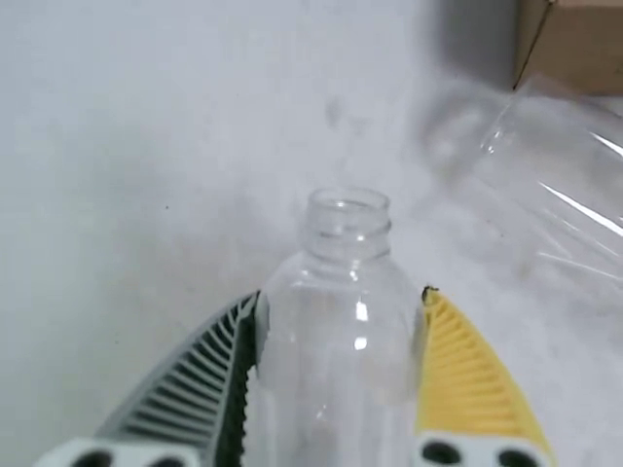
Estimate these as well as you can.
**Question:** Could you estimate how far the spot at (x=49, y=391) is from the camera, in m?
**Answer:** 0.20 m

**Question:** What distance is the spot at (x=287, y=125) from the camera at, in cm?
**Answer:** 20 cm

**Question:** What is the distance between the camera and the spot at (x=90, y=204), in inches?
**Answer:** 9 in

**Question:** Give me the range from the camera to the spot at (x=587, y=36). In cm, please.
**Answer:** 14 cm

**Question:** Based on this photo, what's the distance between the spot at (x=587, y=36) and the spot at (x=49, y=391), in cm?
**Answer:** 26 cm

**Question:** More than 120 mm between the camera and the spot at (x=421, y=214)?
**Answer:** Yes

